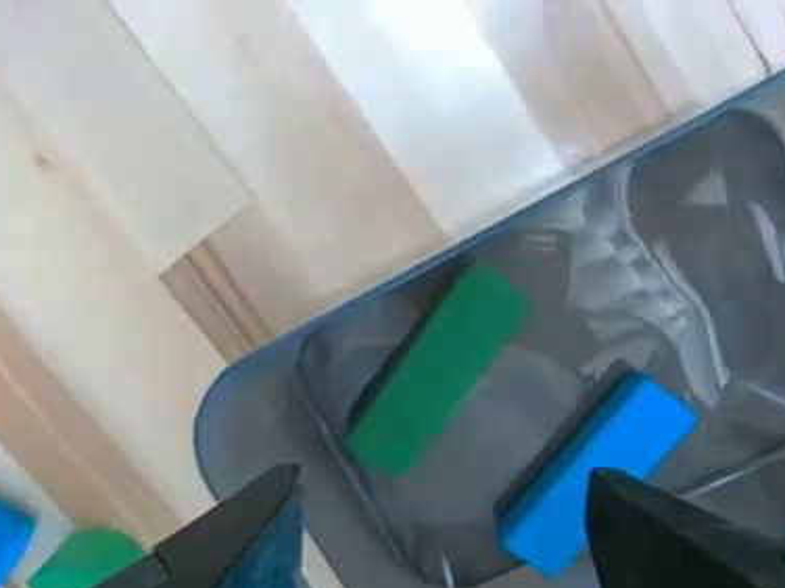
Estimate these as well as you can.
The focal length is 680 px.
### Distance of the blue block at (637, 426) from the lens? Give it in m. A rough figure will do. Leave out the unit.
0.22

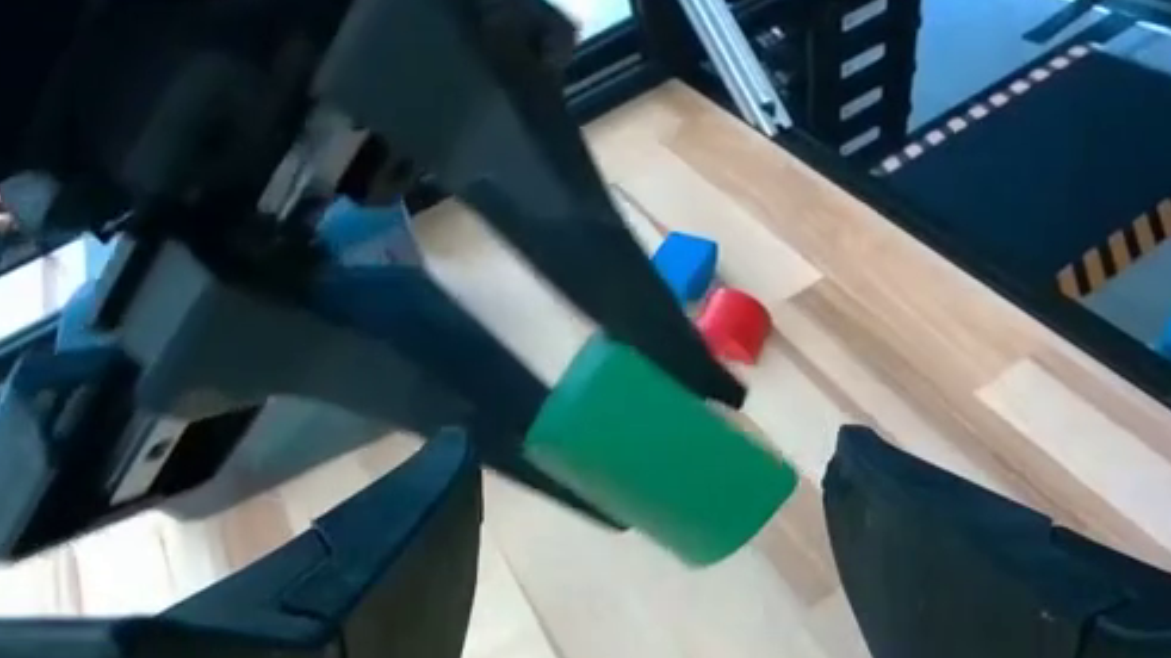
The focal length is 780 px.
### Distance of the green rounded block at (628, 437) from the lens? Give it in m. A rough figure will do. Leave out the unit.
0.11

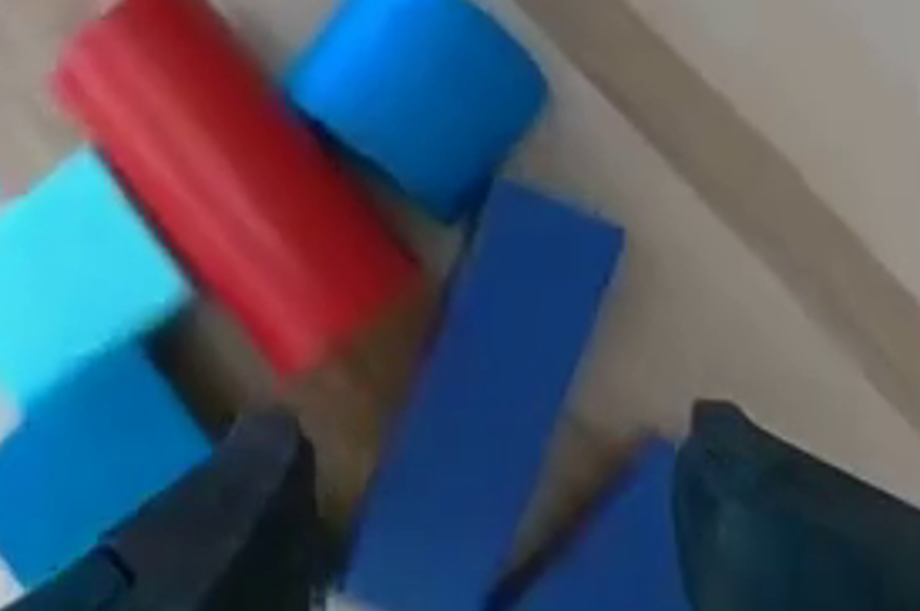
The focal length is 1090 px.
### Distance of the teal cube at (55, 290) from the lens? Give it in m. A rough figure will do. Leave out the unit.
0.17

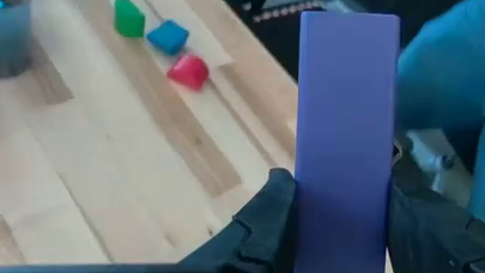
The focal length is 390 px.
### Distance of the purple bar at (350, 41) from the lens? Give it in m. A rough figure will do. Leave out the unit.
0.10

